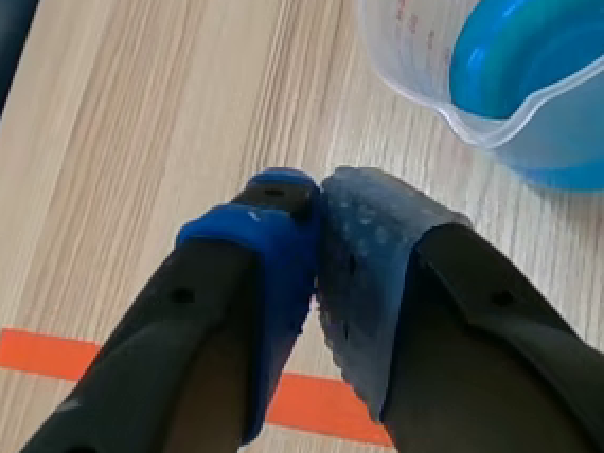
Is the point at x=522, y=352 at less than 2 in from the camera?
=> no
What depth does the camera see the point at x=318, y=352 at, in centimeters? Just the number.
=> 31.2
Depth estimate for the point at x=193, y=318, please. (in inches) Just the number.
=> 3.4
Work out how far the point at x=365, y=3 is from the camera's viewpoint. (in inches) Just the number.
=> 9.7
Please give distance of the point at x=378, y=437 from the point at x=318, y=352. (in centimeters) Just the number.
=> 4.0
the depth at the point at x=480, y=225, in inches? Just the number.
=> 11.6
